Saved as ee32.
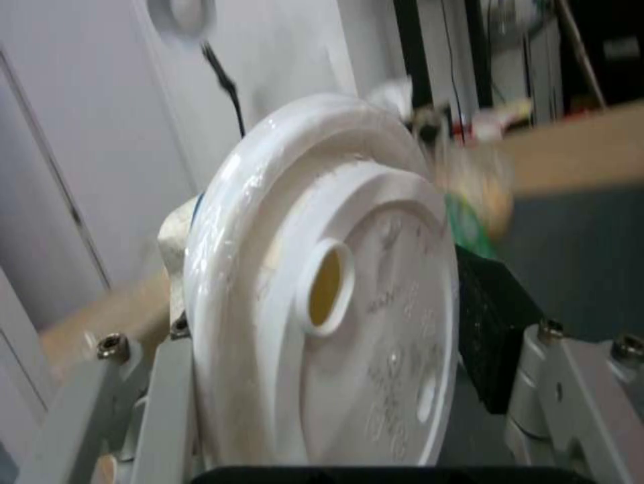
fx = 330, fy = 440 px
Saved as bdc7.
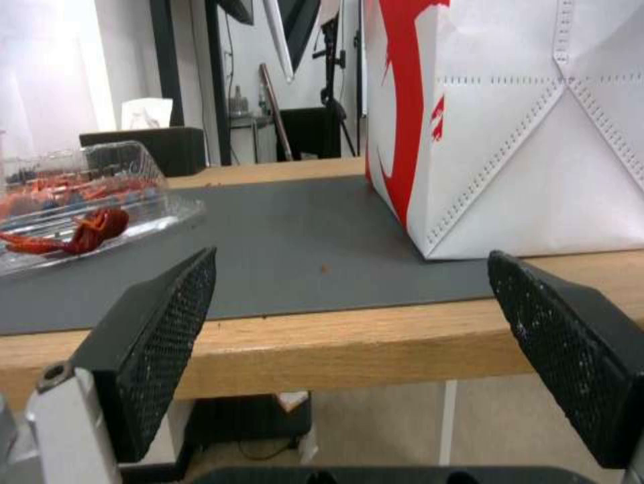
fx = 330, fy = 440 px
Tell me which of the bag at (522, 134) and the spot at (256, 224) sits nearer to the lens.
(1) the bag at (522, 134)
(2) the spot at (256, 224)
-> 1
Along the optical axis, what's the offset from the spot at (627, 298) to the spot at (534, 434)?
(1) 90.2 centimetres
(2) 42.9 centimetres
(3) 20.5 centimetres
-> 1
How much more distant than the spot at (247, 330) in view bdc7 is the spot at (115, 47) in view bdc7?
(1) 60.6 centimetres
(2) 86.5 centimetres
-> 1
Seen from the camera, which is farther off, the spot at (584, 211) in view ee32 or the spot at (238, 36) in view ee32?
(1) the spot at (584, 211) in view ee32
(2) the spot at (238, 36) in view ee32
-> 2
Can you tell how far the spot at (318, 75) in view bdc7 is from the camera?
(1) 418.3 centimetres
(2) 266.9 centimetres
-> 2
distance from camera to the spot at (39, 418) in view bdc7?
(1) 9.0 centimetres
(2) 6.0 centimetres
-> 2
